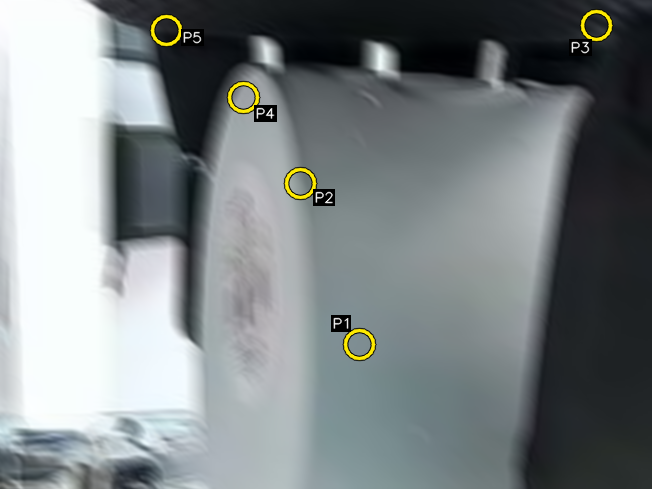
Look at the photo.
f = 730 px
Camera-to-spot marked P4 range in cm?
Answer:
9.4 cm
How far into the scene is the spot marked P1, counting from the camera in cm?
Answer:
7.2 cm
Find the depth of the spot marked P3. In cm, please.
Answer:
8.0 cm
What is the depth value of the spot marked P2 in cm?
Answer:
7.4 cm
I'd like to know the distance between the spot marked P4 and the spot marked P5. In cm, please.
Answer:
1.7 cm
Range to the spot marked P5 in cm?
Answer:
10.1 cm
